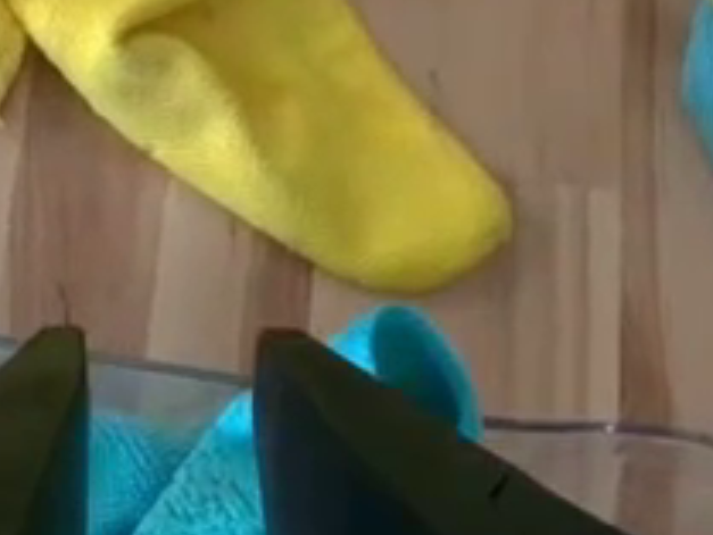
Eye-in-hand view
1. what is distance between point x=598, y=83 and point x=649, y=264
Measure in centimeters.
about 5.7 centimeters
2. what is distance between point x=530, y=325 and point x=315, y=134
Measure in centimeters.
about 8.1 centimeters
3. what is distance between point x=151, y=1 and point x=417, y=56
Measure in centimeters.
about 9.1 centimeters
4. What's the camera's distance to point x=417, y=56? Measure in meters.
about 0.347 meters
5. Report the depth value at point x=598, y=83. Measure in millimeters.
about 359 millimeters
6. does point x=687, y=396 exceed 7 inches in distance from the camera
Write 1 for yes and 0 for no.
1
